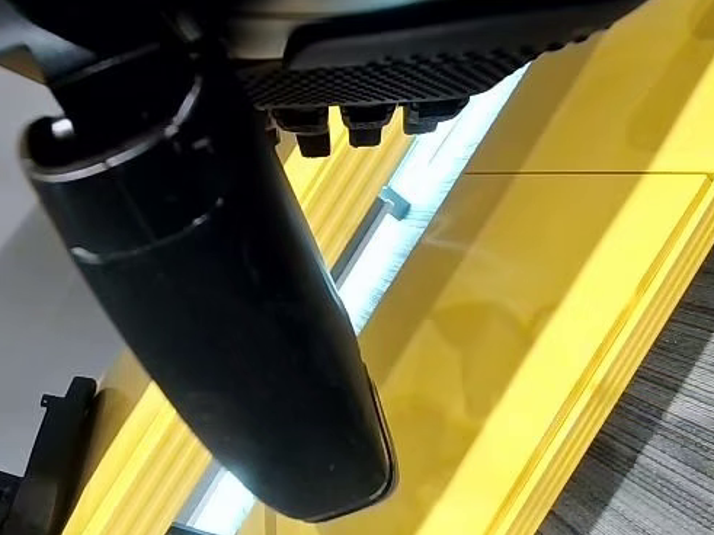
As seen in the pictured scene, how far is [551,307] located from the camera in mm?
512

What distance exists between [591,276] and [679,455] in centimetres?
26.8

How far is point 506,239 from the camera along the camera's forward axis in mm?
645

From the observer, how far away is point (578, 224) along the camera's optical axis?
557mm

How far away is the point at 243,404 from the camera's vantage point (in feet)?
0.207

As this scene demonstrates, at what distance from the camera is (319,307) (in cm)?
6.3

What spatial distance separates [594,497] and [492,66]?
2.317 feet

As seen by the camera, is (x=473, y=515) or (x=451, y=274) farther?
(x=451, y=274)

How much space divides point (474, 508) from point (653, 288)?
273 millimetres

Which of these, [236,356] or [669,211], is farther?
[669,211]

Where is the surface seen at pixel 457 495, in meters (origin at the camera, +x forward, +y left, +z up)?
(0.476, -0.104, -0.239)

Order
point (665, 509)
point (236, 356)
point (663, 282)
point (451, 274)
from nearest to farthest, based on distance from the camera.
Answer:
1. point (236, 356)
2. point (663, 282)
3. point (665, 509)
4. point (451, 274)

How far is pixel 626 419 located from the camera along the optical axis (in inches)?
24.94

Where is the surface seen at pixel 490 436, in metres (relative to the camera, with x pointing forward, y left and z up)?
(0.482, -0.140, -0.179)

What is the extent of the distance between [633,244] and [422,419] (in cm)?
31.8

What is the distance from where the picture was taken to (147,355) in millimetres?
58

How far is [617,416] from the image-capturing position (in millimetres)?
643

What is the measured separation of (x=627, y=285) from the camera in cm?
45.6

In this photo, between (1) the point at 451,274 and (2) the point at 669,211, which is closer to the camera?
(2) the point at 669,211

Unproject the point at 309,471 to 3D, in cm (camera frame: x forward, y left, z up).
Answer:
(7.1, 0.8, -3.3)

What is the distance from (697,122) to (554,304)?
25.1cm

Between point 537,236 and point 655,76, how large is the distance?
249 mm

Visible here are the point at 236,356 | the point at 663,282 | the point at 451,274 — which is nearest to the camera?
the point at 236,356
